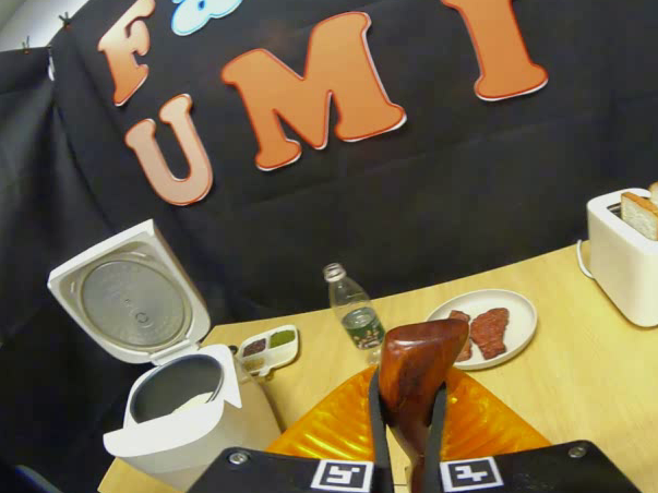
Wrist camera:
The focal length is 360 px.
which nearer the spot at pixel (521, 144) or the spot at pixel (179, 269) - The spot at pixel (179, 269).
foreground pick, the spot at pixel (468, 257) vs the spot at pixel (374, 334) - The spot at pixel (374, 334).
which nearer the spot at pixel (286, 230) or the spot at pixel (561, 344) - The spot at pixel (561, 344).
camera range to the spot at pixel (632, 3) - 35 centimeters.
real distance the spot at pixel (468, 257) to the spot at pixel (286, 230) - 45 centimeters.
